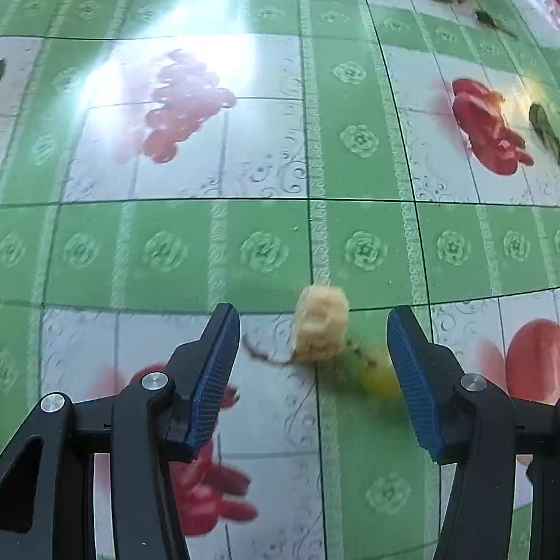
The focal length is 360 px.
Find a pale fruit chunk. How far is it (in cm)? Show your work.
Position in the image: (321, 317)
Endpoints: (318, 360), (323, 286)
Size in pixels = √((323 - 318)² + (360 - 286)²) = 74 px
Actual size ≈ 3.0 cm
Depth = focal length × actual size / size in pixels = 360 × 3.0 / 74 = 14.6 cm
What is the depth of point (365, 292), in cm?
17.5
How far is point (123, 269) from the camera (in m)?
0.160
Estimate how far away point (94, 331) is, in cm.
14.7
